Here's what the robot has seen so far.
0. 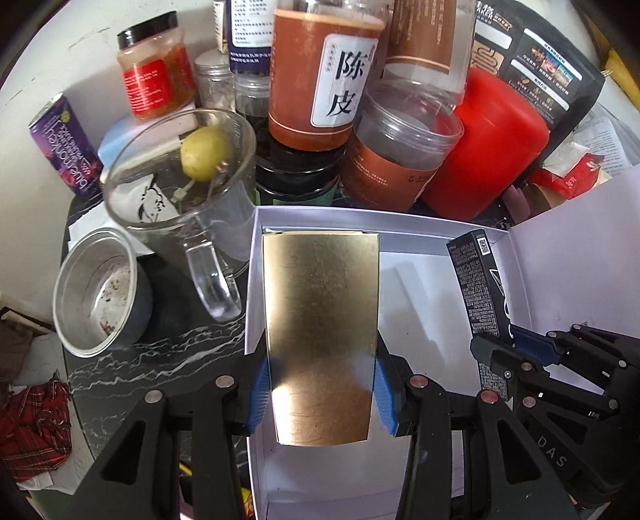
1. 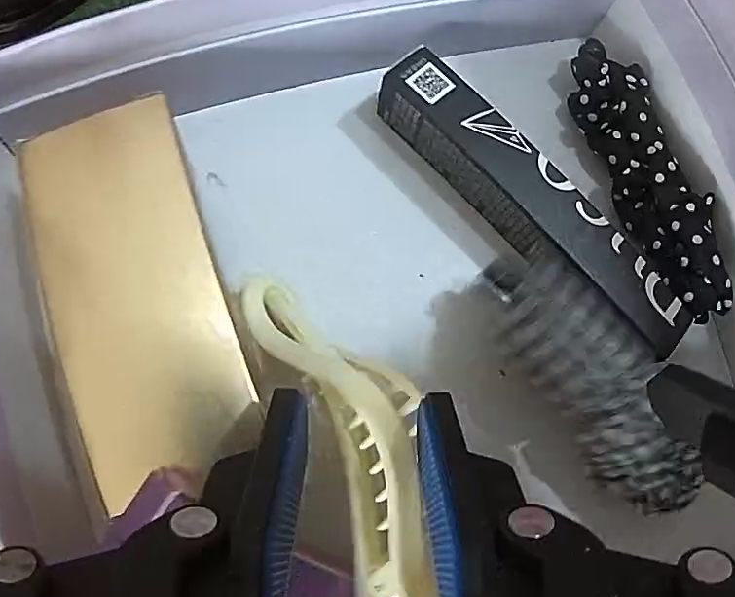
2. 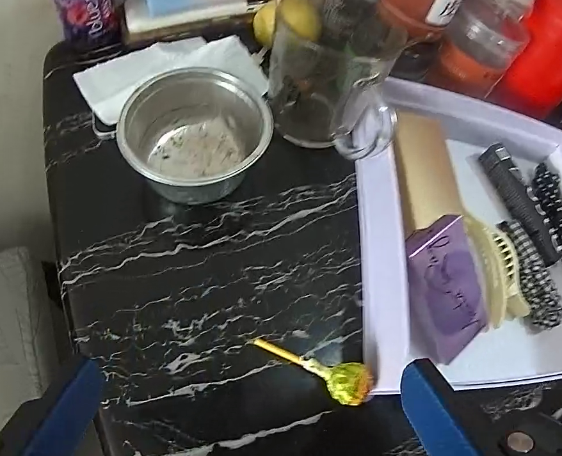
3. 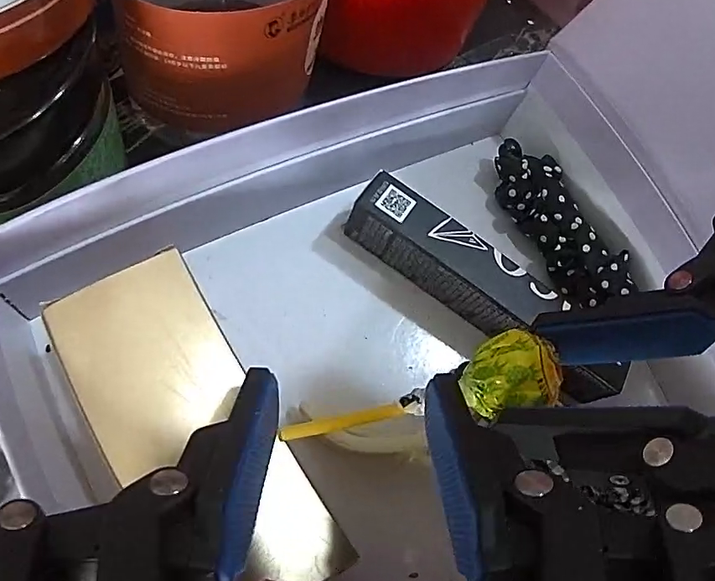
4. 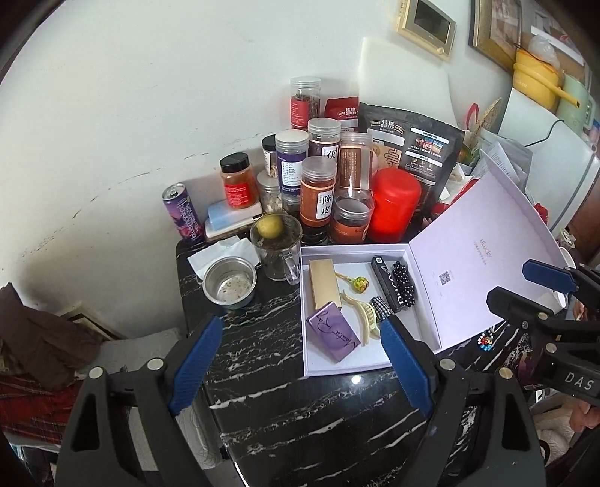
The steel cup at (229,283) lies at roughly 0.441 meters from the camera.
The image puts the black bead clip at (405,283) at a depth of 0.406 meters.
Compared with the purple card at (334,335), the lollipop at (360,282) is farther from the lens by 0.072 meters.
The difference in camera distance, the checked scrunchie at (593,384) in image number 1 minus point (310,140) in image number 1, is -0.028 meters.
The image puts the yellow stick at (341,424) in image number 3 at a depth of 0.155 meters.
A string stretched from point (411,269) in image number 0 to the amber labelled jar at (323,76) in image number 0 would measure 0.170 meters.
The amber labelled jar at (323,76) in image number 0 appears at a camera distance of 0.094 meters.
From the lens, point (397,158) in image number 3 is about 0.198 meters away.
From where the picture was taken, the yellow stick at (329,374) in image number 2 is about 0.227 meters away.
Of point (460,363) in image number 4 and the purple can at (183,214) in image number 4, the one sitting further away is the purple can at (183,214) in image number 4.
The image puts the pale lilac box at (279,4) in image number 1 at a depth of 0.147 meters.
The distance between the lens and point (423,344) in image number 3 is 0.185 meters.
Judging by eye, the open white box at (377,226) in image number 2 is 0.258 meters from the camera.
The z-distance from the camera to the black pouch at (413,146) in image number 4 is 0.410 meters.
